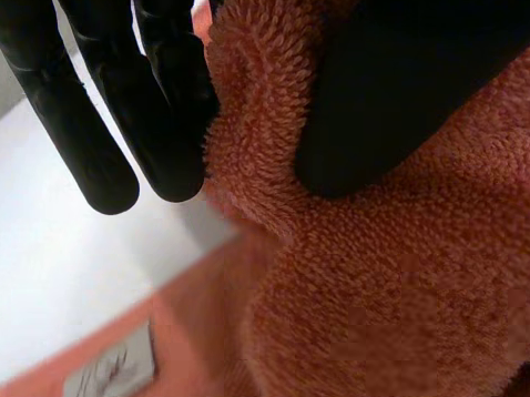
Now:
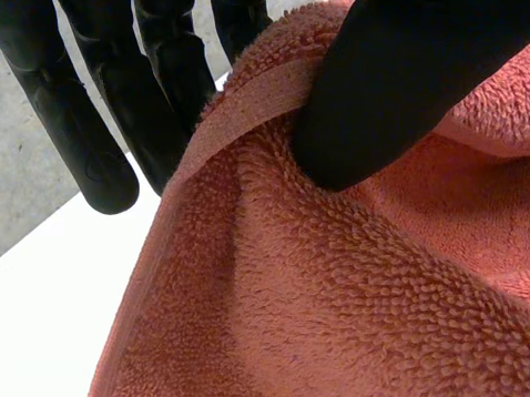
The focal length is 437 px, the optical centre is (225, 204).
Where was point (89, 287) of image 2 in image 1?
[42, 170]
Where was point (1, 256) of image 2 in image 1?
out of view
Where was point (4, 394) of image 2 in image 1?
out of view
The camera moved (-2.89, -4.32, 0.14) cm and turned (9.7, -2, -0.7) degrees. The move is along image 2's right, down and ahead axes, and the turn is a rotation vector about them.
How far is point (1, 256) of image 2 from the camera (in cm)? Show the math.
Match in image 1: out of view, so can't triangulate
Depth ≈ 61.3 cm
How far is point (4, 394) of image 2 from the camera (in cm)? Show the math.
Match in image 1: out of view, so can't triangulate
Depth ≈ 35.1 cm
